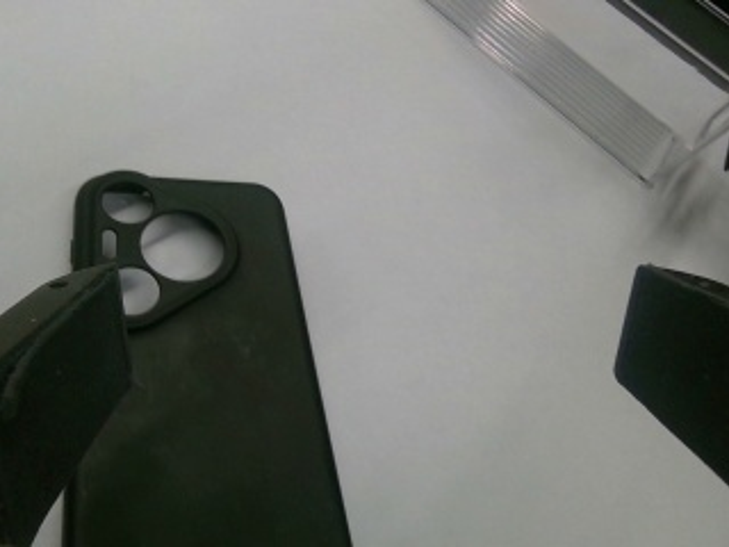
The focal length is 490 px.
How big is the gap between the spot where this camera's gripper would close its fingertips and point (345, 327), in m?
0.082

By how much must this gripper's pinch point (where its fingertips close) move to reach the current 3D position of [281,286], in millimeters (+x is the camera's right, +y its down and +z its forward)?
(-30, -2, 66)

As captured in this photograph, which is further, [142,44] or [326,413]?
[142,44]

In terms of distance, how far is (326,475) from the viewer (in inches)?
6.01

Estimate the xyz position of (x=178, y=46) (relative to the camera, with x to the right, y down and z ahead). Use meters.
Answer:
(-0.092, -0.112, 0.235)

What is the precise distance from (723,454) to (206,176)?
186 millimetres

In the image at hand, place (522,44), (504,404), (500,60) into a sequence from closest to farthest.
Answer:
(504,404)
(500,60)
(522,44)

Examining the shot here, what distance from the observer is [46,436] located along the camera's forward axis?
62mm

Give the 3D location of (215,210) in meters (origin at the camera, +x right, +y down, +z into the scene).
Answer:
(-0.056, -0.024, 0.182)

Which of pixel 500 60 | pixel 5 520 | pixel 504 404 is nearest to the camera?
pixel 5 520

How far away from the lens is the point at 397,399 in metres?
0.187

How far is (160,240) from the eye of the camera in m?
0.175

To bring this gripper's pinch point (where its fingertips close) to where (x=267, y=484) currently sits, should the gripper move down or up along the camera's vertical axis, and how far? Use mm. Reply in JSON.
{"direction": "down", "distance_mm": 56}

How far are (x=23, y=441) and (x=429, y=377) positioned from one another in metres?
0.157

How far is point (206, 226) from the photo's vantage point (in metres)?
0.183

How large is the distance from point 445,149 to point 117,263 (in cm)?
18.6

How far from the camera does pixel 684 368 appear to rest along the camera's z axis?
0.085 meters

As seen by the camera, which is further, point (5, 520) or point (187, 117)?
point (187, 117)

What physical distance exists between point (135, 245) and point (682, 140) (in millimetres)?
401

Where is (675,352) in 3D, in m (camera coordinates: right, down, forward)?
(0.051, 0.013, 0.086)

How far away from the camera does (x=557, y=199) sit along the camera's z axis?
294mm

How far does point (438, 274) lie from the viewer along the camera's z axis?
227 millimetres

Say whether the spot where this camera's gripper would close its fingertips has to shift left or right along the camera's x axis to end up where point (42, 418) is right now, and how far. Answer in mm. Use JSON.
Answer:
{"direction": "left", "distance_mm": 42}

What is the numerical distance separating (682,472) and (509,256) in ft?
0.388

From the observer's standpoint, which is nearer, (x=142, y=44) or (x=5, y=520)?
(x=5, y=520)

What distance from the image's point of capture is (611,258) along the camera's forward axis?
11.22 inches

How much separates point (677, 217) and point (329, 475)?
11.66 inches
